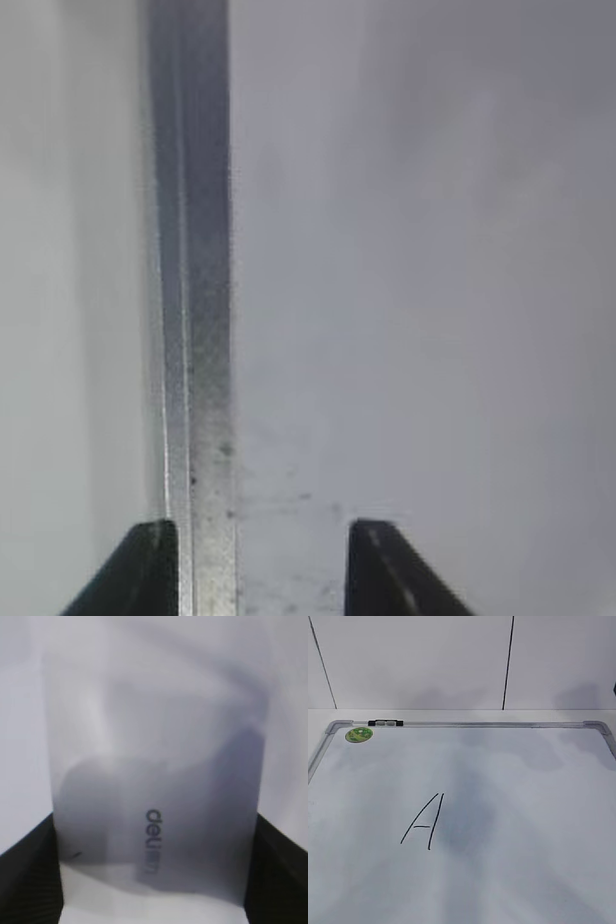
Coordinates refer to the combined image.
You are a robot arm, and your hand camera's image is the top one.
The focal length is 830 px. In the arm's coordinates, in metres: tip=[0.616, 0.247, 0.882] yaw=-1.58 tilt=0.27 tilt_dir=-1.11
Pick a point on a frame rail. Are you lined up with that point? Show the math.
Frame rail: pixel (193, 322)
Going straight down, the gripper lands at: (180, 433)
Error right in the picture ≈ 0.004 m
Error up in the picture ≈ 0.026 m
Picture right, in the arm's axes = (cos(yaw), sin(yaw)) = (cos(-1.58), sin(-1.58)) = (-0.009, -1.000)
Picture up, in the arm's axes = (-sin(yaw), cos(yaw)) = (1.000, -0.009)
Move = error right × picture right + error up × picture up = 0.004 × (-0.009, -1.000) + 0.026 × (1.000, -0.009) = (0.026, -0.004) m
Goal = tip + move = (0.616, 0.247) + (0.026, -0.004) = (0.642, 0.243) m
Length of the move = √(0.026² + (-0.004)²) = 0.026 m
Lined up (within 0.02 m)? 0.026 ≥ 0.02, so no
